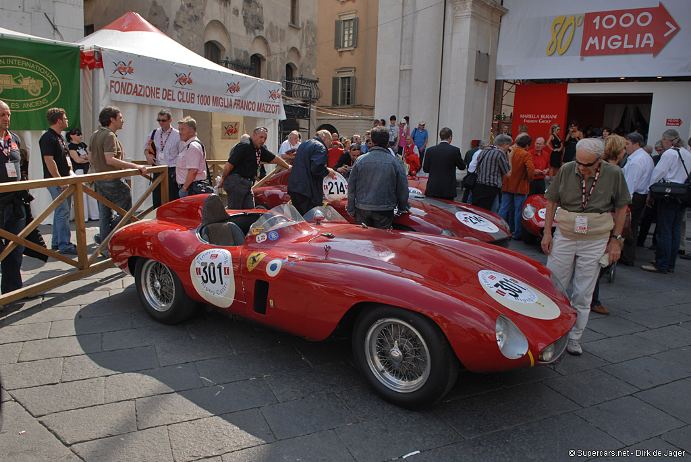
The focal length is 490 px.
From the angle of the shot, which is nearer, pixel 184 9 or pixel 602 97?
pixel 602 97

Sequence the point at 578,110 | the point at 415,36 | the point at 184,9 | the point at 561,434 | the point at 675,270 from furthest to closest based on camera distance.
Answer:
the point at 184,9, the point at 578,110, the point at 415,36, the point at 675,270, the point at 561,434

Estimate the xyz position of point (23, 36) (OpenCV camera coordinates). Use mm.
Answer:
(-4867, -2942, 7457)

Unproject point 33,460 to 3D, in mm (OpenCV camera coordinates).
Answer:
(-1483, 1091, 2342)

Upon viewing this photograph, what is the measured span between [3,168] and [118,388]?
252 cm

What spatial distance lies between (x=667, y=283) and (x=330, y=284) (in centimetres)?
490

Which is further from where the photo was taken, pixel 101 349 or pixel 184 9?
pixel 184 9

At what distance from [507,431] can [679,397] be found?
1.32 meters

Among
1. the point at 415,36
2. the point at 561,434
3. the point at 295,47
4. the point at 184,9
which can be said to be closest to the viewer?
the point at 561,434

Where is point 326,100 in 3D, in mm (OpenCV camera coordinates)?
(-1322, -9277, 35094)

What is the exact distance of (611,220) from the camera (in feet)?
12.2

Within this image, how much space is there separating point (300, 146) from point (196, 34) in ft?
60.7

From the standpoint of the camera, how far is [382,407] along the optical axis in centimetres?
288

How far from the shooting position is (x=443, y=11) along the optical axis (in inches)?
562

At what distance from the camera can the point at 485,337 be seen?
8.41 feet

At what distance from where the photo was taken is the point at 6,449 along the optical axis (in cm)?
241

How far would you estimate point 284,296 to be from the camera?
3186mm

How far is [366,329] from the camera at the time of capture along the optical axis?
292cm

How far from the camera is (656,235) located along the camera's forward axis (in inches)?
258

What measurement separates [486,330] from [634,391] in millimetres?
1373

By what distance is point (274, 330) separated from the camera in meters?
3.40

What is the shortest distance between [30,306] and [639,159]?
23.8ft

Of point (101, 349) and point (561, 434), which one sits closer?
point (561, 434)
